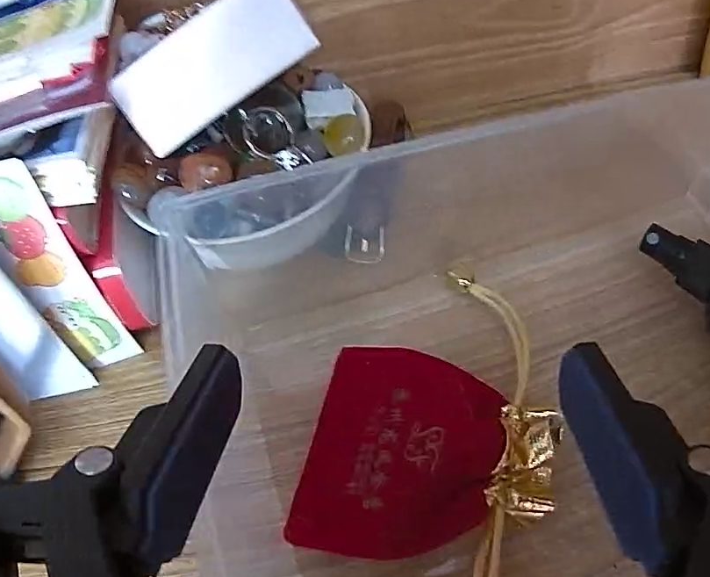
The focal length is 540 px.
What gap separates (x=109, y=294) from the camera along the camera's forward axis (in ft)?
0.579

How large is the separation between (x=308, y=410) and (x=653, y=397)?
12.9cm

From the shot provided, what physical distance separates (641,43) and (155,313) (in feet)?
1.078

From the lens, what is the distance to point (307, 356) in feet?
0.674

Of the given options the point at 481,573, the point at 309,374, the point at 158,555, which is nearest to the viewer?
the point at 158,555

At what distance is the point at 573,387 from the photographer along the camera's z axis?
0.337 feet

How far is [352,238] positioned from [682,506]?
0.513ft

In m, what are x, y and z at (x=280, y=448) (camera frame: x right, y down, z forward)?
(-0.027, 0.057, 0.184)

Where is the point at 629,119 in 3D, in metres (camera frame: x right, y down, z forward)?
(0.109, -0.065, 0.186)

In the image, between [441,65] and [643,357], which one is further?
[441,65]

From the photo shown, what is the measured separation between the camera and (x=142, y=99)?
16.2 cm

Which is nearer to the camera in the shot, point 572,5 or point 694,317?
point 694,317

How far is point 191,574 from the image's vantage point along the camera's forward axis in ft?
0.517

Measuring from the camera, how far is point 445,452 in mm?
160

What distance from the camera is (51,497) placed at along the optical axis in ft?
0.237

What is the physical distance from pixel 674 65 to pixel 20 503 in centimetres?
41.9

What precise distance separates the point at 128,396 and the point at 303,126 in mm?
126

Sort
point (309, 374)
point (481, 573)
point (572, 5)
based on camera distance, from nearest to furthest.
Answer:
point (481, 573) < point (309, 374) < point (572, 5)

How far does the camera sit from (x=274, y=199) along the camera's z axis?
17.0 cm

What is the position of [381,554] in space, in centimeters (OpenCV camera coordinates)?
(0.6, 8.3, 15.2)

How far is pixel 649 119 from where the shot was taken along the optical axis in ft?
0.622

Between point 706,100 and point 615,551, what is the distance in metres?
0.193

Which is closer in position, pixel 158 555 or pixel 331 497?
pixel 158 555
